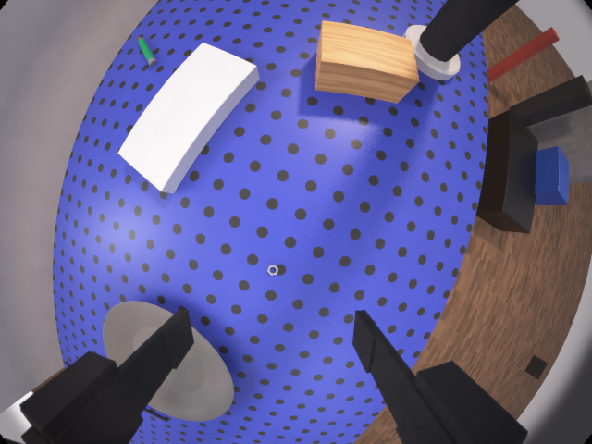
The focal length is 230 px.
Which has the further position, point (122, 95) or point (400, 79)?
point (122, 95)

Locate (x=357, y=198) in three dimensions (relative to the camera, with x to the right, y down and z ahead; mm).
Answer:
(62, -24, 221)

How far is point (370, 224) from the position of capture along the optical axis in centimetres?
22.2

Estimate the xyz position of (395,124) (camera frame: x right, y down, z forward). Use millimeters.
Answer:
(110, -108, 219)

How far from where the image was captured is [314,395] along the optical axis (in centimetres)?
22.9

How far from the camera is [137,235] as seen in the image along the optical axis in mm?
216

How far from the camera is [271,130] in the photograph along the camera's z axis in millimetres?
216

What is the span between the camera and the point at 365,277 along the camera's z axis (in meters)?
0.224

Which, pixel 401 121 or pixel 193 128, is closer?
pixel 193 128

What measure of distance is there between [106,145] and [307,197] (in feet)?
0.879

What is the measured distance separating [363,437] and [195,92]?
2154 millimetres

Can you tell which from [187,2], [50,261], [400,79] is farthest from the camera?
[50,261]

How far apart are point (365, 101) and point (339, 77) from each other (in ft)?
0.158

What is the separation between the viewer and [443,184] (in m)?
0.223

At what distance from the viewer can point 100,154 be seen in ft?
0.689

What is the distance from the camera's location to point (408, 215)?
0.731ft

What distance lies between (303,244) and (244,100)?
0.165 m
